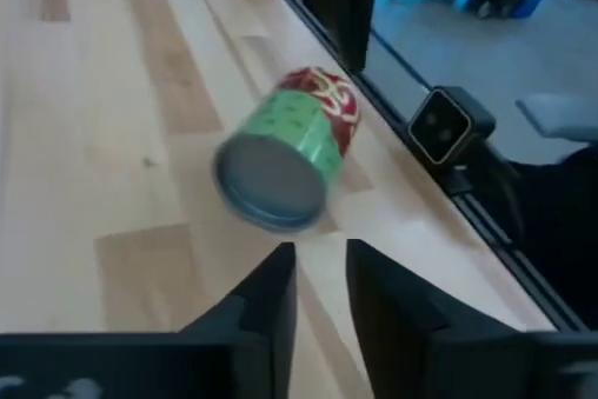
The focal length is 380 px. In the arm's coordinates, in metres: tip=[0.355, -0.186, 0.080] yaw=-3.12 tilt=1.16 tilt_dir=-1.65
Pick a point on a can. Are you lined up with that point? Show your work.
Can: pixel (279, 159)
Going straight down, the gripper lands at: (263, 373)
Gap right in the image ≈ -0.005 m, ignoring height (the point only appears right of the landing spot because of the viewpoint)
Gap up in the image ≈ 0.088 m
Image right, in the arm's axes = (cos(yaw), sin(yaw)) = (cos(-3.12), sin(-3.12)) = (-1.000, -0.022)
Image up, in the arm's axes = (-sin(yaw), cos(yaw)) = (0.022, -1.000)
Move = gap right · image right + gap up · image up = -0.005 · (-1.000, -0.022) + 0.088 · (0.022, -1.000) = (0.007, -0.088) m
New position = tip + move = (0.355, -0.186) + (0.007, -0.088) = (0.362, -0.274) m
Length of the move = √(0.007² + (-0.088)²) = 0.088 m
Lined up (within 0.02 m)? 0.088 ≥ 0.02, so no
